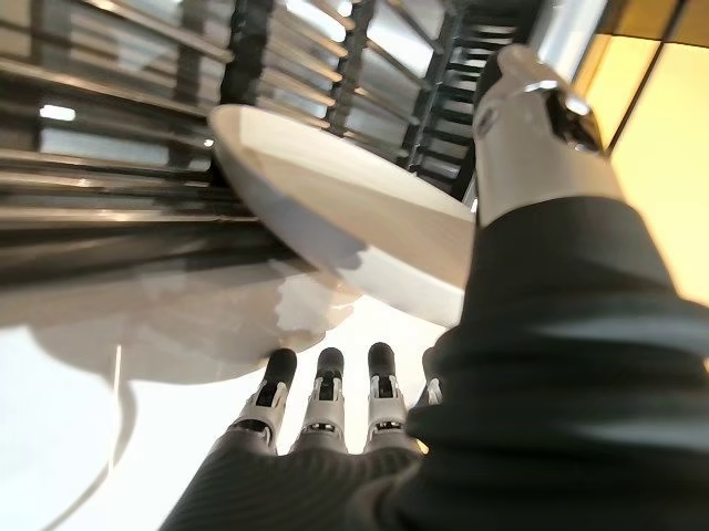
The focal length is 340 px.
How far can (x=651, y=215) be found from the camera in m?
0.352

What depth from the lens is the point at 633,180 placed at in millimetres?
358

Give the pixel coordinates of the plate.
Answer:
(356,221)

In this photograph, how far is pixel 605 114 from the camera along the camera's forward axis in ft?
1.188
